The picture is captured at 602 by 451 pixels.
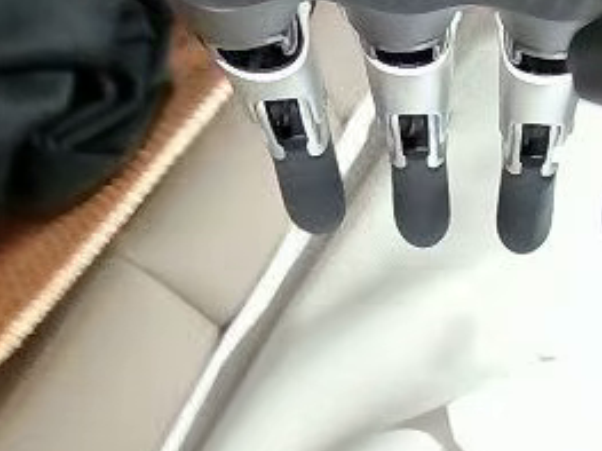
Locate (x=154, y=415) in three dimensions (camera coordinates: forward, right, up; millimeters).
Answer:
(443, -87, -114)

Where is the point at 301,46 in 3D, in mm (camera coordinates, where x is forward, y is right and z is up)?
(140, 1, 31)

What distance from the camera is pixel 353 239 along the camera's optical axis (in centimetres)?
52.1

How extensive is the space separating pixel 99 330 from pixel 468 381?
22.2 cm

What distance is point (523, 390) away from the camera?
1.339ft

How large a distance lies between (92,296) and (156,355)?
0.173 ft

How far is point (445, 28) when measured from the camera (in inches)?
5.41

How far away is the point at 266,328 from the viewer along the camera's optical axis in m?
0.490

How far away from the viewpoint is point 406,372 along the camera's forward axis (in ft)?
1.395

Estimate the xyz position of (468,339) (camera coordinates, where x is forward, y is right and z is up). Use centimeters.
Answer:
(43.6, 10.3, -6.9)

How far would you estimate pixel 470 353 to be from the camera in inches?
16.95

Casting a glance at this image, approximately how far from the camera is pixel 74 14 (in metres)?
0.489

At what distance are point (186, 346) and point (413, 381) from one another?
0.479ft

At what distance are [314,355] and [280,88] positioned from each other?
0.319 meters

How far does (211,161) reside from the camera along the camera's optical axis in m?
0.538

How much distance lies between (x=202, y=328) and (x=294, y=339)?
5.9 cm

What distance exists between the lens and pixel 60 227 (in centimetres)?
47.5
